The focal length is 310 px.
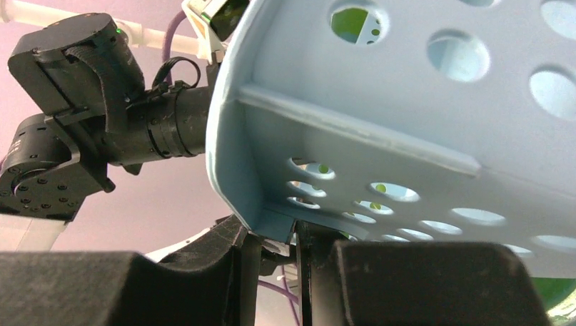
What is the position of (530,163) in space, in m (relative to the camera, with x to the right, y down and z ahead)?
(0.044, 0.000, 0.055)

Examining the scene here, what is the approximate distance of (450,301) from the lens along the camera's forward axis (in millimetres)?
30

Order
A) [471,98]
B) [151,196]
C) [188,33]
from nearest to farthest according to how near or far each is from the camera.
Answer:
[471,98] → [188,33] → [151,196]

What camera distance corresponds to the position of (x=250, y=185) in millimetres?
90

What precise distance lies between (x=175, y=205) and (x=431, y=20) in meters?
0.708

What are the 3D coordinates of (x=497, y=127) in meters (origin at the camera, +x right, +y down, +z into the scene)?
(0.038, -0.007, 0.055)

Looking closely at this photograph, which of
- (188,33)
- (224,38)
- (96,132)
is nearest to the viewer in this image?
(96,132)

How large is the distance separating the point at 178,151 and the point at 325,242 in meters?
0.202

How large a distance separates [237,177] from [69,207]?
250 mm

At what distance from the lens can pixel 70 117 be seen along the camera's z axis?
8.94 inches

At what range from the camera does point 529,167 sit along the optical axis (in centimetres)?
5.5

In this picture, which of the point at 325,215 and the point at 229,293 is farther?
the point at 325,215

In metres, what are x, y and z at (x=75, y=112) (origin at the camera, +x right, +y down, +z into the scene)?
(-0.155, -0.037, 0.227)

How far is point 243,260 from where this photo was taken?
0.293ft

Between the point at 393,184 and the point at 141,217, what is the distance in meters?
0.691

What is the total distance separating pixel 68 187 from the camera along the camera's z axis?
247mm

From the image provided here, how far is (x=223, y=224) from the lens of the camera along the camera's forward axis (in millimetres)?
103

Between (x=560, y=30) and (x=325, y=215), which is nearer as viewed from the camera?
(x=560, y=30)

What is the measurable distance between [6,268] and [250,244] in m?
0.073

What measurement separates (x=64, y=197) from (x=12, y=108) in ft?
1.216

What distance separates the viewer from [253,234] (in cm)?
10.7

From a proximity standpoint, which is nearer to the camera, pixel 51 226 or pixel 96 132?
pixel 96 132

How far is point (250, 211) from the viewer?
100mm
